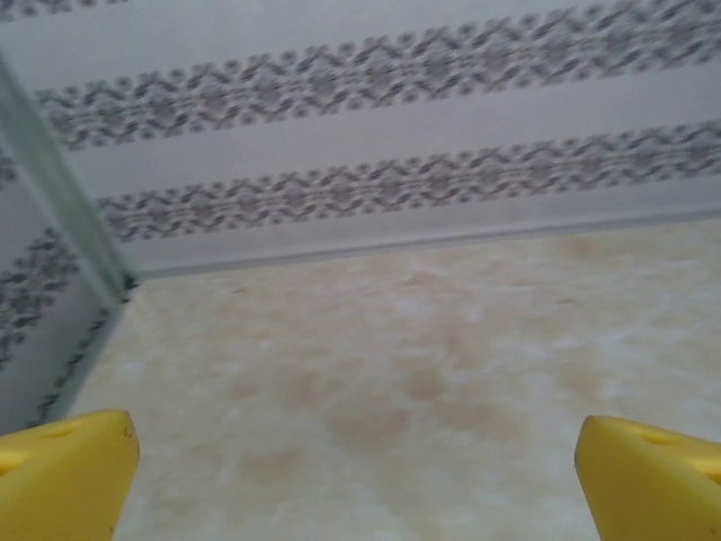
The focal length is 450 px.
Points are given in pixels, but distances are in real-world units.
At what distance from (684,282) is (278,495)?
0.443m

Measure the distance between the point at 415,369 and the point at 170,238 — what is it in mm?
377

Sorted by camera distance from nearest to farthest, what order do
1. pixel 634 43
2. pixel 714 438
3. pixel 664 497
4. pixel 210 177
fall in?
pixel 664 497 < pixel 714 438 < pixel 634 43 < pixel 210 177

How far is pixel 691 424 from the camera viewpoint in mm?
338

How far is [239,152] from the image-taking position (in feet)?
1.700

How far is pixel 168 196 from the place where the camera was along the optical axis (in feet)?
1.823

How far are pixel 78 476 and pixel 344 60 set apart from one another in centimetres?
45.6

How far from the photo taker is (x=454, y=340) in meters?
0.435

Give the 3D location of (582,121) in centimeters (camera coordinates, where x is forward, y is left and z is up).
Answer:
(48.8, -25.6, 17.0)

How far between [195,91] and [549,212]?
0.444m

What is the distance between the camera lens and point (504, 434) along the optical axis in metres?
0.354

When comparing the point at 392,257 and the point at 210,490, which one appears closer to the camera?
the point at 210,490

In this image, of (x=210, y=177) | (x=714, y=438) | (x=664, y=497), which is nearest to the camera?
(x=664, y=497)

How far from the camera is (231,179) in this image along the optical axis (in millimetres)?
540

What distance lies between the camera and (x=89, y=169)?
0.533m

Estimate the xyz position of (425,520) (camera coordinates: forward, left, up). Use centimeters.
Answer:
(31.4, -5.2, -17.6)

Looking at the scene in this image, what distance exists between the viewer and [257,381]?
432 millimetres

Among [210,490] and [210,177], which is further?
[210,177]

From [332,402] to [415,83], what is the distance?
33.5 centimetres

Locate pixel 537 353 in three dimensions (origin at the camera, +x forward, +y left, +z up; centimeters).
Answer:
(41.0, -17.2, -7.3)

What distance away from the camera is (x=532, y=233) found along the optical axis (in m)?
0.555

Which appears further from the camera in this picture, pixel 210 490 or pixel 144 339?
pixel 144 339

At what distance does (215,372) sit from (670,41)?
0.563m
